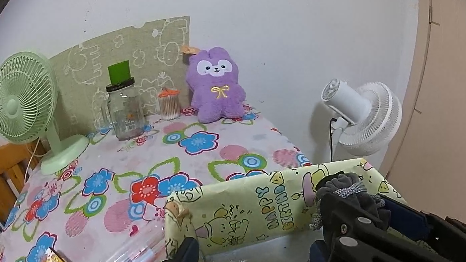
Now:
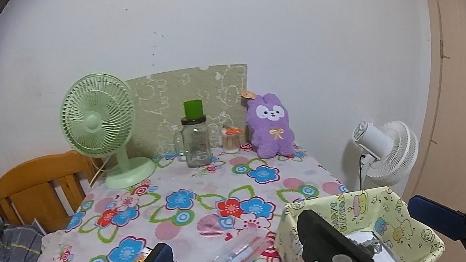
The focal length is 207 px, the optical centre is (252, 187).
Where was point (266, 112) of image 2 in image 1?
[208, 67]
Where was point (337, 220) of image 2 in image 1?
[274, 213]
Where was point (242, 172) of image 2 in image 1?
[173, 142]
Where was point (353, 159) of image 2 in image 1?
[322, 122]
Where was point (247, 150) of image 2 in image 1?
[188, 114]
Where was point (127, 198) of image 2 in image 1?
[53, 185]
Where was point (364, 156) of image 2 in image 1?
[335, 120]
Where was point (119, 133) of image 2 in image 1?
[38, 113]
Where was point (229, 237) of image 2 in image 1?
[135, 231]
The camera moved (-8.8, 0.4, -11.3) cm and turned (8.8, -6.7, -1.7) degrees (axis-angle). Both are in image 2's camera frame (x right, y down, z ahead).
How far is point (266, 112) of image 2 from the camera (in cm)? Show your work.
In image 1: (208, 67)
Lens distortion: too large to triangulate
Estimated depth: about 60.3 cm
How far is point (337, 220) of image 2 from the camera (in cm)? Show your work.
In image 1: (274, 213)
Lens distortion: too large to triangulate
Estimated depth: about 29.2 cm
